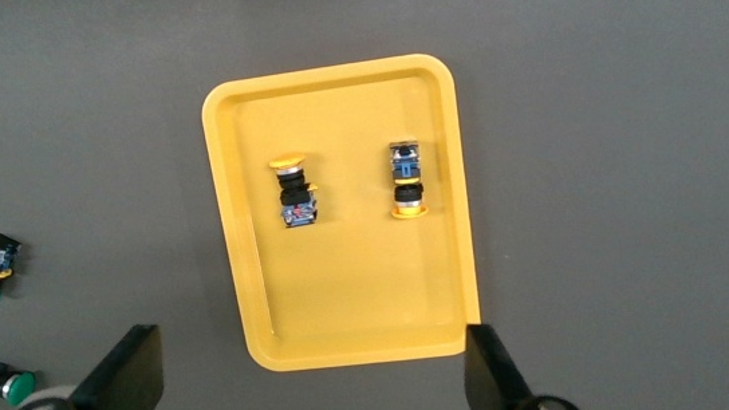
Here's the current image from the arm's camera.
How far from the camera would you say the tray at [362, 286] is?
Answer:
The depth is 59.9 centimetres.
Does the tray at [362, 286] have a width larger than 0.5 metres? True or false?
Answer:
False
